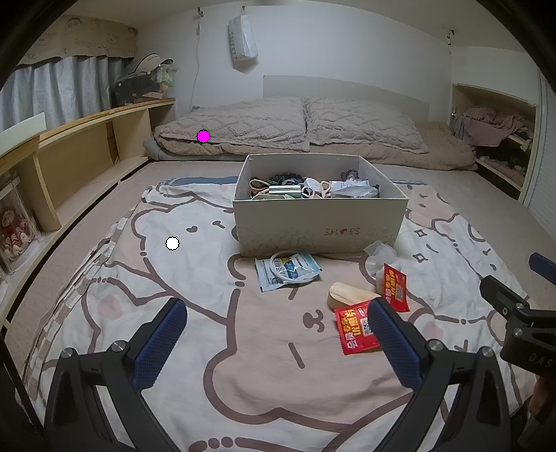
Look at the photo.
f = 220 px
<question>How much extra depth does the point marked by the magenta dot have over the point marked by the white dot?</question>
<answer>around 48.0cm</answer>
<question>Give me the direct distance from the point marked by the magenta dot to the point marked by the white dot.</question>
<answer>around 66.3cm</answer>
